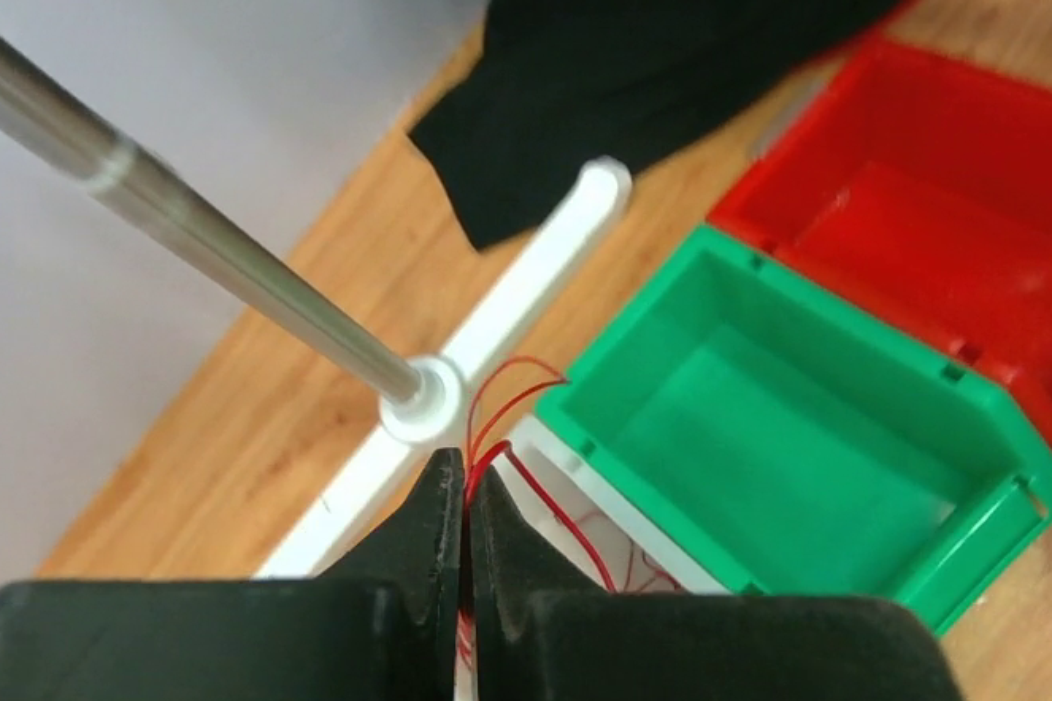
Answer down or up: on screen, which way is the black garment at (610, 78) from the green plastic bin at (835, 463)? Up.
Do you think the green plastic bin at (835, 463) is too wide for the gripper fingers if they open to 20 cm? No.
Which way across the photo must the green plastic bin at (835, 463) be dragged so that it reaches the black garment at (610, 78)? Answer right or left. Left.
